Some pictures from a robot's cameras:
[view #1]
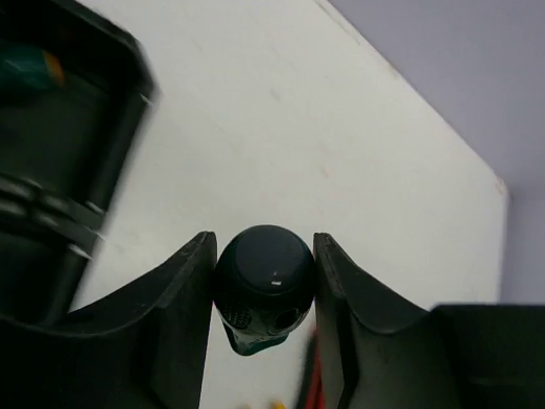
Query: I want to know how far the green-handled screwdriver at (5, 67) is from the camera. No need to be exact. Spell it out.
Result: Two hundred forty-seven millimetres
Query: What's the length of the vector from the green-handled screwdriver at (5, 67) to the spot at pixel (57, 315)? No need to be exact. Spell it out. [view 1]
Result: One hundred fifty-five millimetres
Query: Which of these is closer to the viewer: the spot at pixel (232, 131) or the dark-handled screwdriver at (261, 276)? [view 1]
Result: The dark-handled screwdriver at (261, 276)
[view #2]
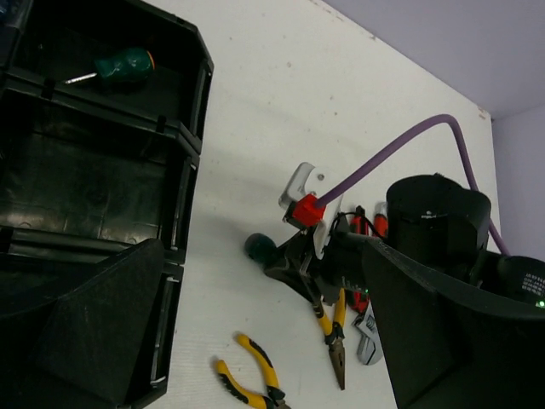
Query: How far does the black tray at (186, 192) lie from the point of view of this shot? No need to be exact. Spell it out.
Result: Three hundred fifty millimetres
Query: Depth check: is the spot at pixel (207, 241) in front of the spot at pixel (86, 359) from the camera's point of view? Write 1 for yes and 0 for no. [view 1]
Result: 0
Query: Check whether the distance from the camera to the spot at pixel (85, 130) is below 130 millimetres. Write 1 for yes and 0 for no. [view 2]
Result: 0
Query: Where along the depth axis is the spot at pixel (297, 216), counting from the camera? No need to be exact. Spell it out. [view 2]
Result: Two hundred sixty-eight millimetres
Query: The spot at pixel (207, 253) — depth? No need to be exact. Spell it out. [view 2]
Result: Three hundred eighty-four millimetres
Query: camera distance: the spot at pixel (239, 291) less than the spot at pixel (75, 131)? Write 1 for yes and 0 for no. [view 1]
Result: 1
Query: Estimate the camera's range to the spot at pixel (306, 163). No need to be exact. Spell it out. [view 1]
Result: Four hundred fifty-seven millimetres
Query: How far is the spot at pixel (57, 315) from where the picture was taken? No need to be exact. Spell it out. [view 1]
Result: Two hundred fifty-two millimetres
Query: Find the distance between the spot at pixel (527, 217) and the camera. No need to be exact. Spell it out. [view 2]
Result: Seven hundred seventy-three millimetres
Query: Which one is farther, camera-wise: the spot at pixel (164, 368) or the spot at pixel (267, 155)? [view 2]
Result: The spot at pixel (267, 155)
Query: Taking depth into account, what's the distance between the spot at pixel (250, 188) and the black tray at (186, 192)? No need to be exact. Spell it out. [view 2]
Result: One hundred two millimetres
